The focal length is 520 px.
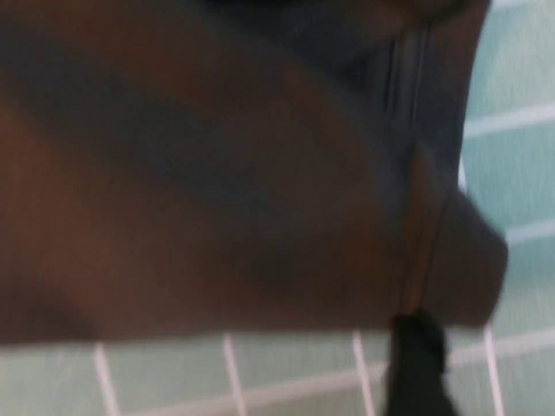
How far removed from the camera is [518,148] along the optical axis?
177 mm

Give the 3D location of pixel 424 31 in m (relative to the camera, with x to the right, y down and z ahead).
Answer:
(0.049, -0.059, 0.174)

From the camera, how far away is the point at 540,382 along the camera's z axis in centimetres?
18.7

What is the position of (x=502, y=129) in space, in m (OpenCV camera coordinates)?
(0.077, -0.027, 0.177)

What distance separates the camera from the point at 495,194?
7.08 inches

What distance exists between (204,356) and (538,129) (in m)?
0.145

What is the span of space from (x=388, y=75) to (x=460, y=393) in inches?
4.65

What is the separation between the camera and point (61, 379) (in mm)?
208

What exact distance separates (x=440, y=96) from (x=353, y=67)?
0.031 m

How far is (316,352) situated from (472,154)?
0.091 metres

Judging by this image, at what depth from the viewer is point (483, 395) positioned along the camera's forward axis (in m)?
0.190

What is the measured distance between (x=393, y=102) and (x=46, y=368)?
0.162m

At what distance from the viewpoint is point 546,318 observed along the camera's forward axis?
184 millimetres

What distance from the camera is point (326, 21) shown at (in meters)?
0.175

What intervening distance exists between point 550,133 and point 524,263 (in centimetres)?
4.6

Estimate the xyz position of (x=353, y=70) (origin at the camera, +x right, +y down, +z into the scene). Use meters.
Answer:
(0.026, -0.046, 0.176)

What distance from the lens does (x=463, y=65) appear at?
0.567ft

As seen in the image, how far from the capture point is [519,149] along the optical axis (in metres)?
0.177
